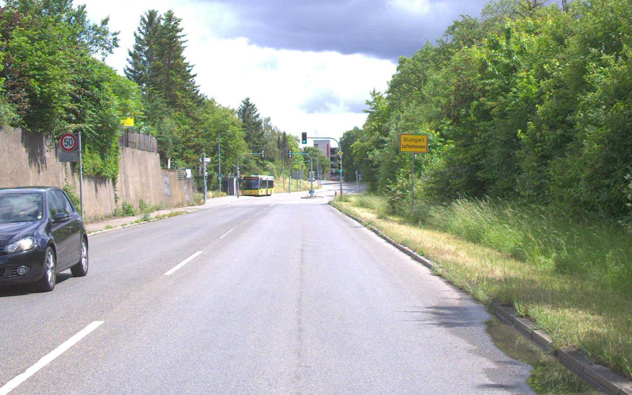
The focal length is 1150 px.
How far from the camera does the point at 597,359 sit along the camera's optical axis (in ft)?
30.6

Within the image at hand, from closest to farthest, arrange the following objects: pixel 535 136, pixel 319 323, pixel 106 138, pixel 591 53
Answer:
1. pixel 319 323
2. pixel 591 53
3. pixel 535 136
4. pixel 106 138

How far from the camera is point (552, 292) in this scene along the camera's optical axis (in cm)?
1361

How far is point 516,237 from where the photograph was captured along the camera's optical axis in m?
24.0

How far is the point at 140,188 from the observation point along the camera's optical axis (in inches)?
2307

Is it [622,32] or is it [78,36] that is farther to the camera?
[78,36]

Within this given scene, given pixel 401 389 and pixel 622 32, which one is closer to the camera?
pixel 401 389

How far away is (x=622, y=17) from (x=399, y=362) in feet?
62.8

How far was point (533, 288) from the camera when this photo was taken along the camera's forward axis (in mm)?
14228

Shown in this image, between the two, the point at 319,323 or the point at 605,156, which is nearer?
the point at 319,323

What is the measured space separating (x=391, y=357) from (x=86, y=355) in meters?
2.65

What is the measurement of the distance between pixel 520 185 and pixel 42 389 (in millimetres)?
27509

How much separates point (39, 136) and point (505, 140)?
1500 cm

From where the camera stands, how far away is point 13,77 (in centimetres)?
3212

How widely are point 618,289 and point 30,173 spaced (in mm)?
24028

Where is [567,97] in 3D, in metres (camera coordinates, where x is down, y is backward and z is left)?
(-2.70, -31.40, -6.84)

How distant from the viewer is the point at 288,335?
11124 millimetres

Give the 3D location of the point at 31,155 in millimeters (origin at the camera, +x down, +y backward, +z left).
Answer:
(-1305, -36198, 8946)

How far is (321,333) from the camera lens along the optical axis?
37.2ft

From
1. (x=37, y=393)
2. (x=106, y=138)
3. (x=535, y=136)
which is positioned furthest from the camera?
(x=106, y=138)

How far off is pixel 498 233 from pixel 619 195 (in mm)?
3361

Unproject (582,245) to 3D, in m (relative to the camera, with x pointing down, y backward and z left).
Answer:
(0.89, -21.44, -4.96)

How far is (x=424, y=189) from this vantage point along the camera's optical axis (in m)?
44.9
